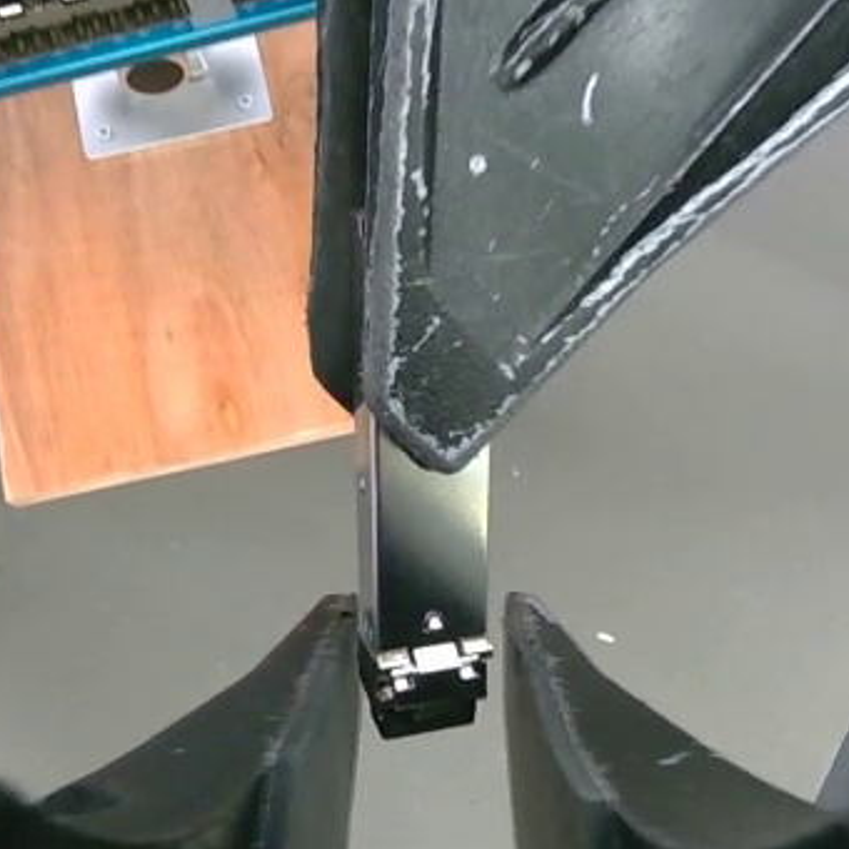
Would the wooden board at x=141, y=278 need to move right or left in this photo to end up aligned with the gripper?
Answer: right
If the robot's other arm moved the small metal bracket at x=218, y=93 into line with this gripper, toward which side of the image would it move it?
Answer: right
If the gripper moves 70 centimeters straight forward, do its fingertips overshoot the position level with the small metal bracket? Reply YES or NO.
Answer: YES
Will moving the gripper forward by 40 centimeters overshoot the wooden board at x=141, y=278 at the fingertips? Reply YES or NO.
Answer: YES
